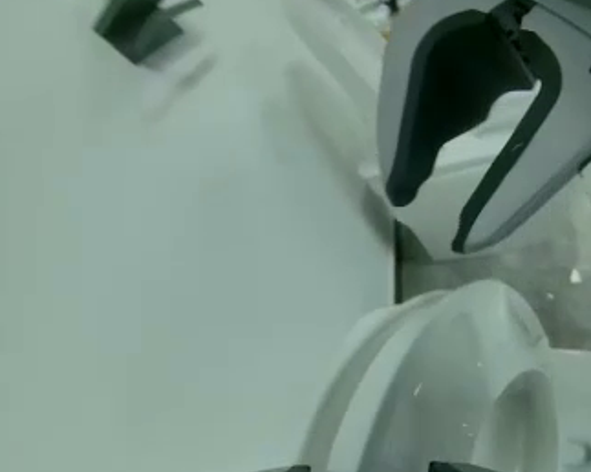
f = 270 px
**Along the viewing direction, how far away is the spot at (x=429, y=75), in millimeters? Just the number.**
118

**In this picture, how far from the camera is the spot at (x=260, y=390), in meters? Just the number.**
0.418

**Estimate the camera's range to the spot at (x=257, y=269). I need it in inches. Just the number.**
20.0

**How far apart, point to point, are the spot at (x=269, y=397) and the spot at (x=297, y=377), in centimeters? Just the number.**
7.8

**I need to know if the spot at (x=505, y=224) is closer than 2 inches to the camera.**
no

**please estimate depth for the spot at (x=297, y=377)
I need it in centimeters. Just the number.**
48.4

